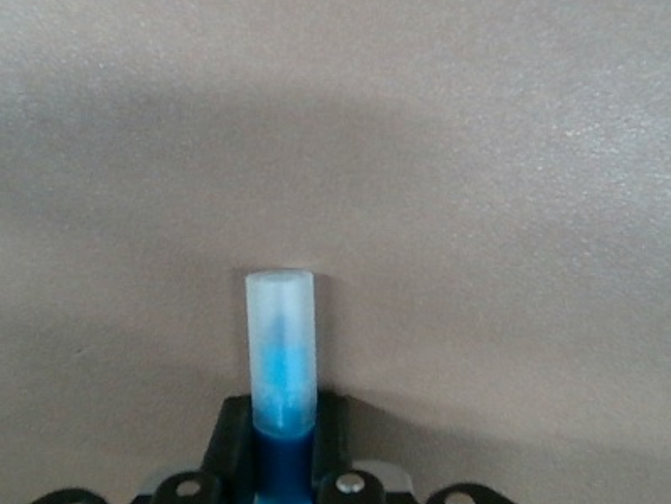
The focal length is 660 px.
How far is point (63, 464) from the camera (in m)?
0.161
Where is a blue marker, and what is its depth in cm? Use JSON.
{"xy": [280, 294], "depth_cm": 14.1}
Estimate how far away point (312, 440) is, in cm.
14.3
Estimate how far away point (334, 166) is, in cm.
15.0
